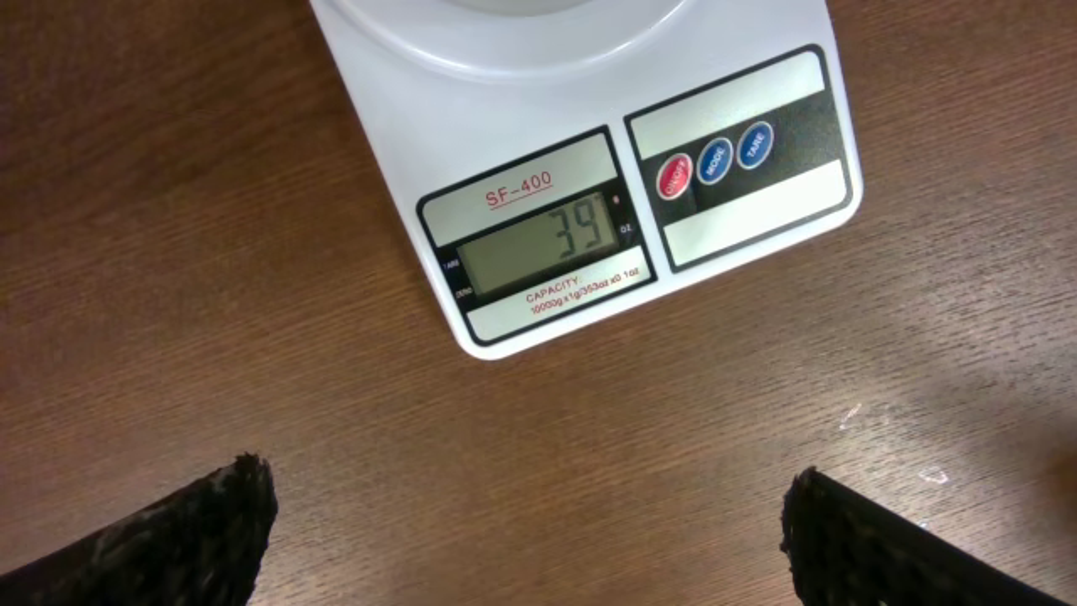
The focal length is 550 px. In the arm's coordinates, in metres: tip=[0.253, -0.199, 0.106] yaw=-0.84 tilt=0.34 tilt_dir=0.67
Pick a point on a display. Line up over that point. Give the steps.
Display: at (566, 233)
Spot straight below the gripper: (530, 357)
Error right in the picture ~ 0.012 m
Error up in the picture ~ 0.047 m
Picture right, in the arm's axes = (cos(yaw), sin(yaw)) = (cos(-0.84), sin(-0.84)) = (0.667, -0.745)
Picture up, in the arm's axes = (-sin(yaw), cos(yaw)) = (0.745, 0.667)
Move = error right * picture right + error up * picture up = 0.012 * (0.667, -0.745) + 0.047 * (0.745, 0.667) = (0.043, 0.022) m
New position = tip + move = (0.253, -0.199) + (0.043, 0.022) = (0.296, -0.177) m
Length of the move = sqrt(0.043**2 + 0.022**2) = 0.048 m
Lined up before the move (within 0.02 m)? 0.048 >= 0.02, so no
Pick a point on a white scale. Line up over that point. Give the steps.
White scale: at (611, 135)
Spot straight below the gripper: (530, 357)
Error right in the picture ~ 0.025 m
Error up in the picture ~ 0.079 m
Picture right, in the arm's axes = (cos(yaw), sin(yaw)) = (cos(-0.84), sin(-0.84)) = (0.667, -0.745)
Picture up, in the arm's axes = (-sin(yaw), cos(yaw)) = (0.745, 0.667)
Move = error right * picture right + error up * picture up = 0.025 * (0.667, -0.745) + 0.079 * (0.745, 0.667) = (0.076, 0.034) m
New position = tip + move = (0.253, -0.199) + (0.076, 0.034) = (0.329, -0.165) m
Length of the move = sqrt(0.076**2 + 0.034**2) = 0.083 m
Lined up before the move (within 0.02 m)? 0.083 >= 0.02, so no
